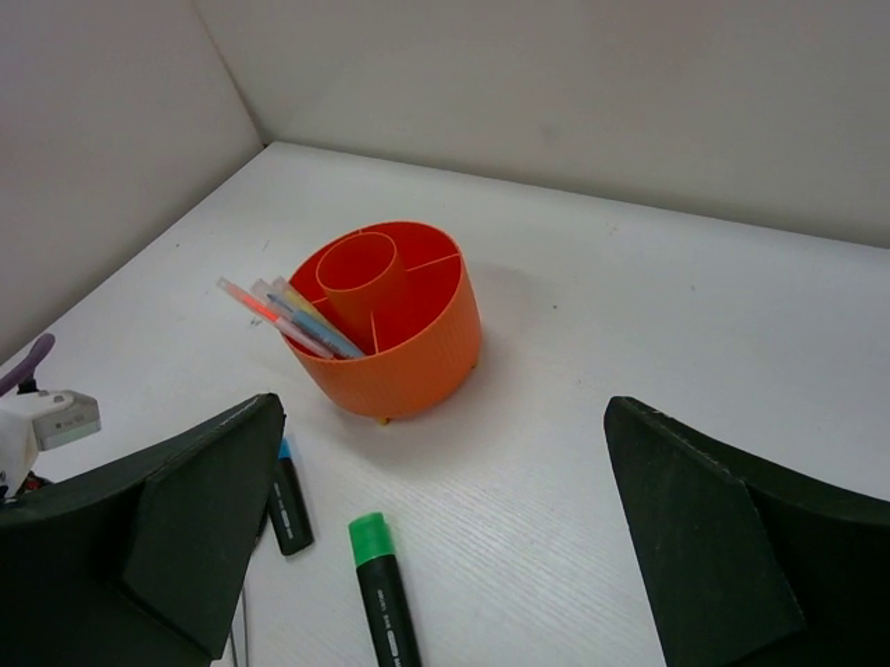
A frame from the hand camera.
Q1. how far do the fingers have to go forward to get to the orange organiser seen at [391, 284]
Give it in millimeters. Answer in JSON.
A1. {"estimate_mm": 198}

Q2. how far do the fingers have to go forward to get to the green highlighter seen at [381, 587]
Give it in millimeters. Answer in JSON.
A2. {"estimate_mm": 21}

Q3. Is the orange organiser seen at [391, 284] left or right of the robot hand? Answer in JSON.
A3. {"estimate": "left"}

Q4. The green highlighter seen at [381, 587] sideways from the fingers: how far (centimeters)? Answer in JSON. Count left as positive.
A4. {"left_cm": 3.7}

